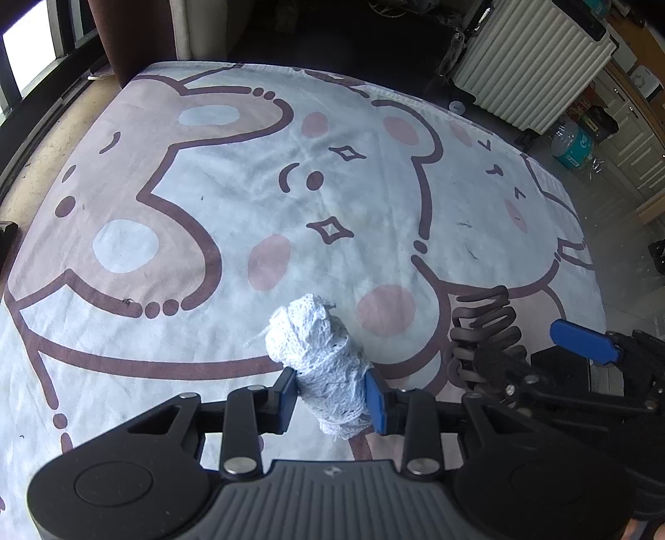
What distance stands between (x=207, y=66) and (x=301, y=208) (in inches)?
10.63

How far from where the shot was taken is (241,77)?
29.3 centimetres

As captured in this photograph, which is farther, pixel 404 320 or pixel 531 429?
pixel 404 320

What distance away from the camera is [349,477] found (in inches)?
2.26

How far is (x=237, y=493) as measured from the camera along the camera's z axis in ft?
0.17

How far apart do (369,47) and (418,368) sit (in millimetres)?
685

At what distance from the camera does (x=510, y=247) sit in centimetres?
30.0

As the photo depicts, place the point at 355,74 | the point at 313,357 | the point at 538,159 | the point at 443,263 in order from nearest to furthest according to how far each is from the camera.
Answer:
the point at 313,357 < the point at 443,263 < the point at 355,74 < the point at 538,159

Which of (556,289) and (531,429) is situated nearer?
(531,429)

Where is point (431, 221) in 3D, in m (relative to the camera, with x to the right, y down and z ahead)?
(0.096, -0.078, 0.278)

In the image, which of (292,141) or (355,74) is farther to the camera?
(355,74)

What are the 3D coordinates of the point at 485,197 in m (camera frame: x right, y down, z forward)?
(0.182, -0.126, 0.320)

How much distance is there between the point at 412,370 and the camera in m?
0.22

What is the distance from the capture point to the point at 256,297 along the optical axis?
8.33 inches

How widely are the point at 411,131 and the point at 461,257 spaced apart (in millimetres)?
175

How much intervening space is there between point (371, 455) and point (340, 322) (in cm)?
10.3

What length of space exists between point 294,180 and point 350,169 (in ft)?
0.19

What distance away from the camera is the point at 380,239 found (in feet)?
0.83

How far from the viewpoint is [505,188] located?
0.34m

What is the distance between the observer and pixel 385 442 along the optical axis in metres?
0.20

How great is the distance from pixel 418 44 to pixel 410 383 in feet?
2.35

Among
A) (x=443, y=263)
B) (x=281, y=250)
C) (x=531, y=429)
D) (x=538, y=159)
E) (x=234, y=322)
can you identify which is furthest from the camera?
(x=538, y=159)

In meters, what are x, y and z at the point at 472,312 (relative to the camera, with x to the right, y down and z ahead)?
(0.100, 0.007, 0.203)
